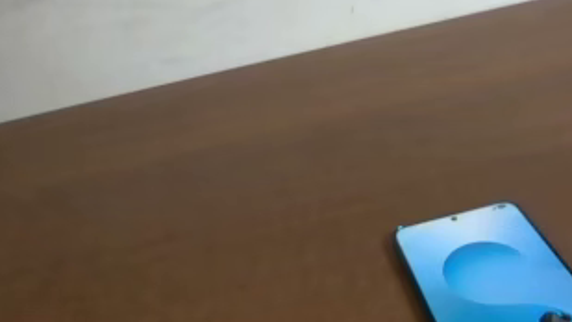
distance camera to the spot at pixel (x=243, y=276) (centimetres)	36.0
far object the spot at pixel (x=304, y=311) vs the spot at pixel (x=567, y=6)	spot at pixel (x=567, y=6)
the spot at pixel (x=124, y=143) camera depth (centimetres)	52.8
